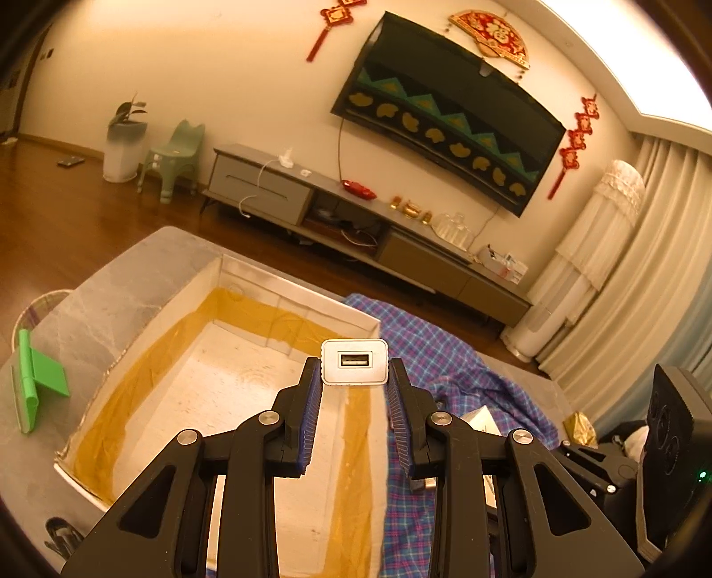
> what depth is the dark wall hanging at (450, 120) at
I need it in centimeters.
131.8 cm
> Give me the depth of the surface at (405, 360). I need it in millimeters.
497 mm
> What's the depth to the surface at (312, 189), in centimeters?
138.2 cm
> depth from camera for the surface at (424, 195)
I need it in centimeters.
169.0 cm
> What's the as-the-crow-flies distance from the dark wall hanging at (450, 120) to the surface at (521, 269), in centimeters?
120.7 cm
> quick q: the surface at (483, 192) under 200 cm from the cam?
Yes
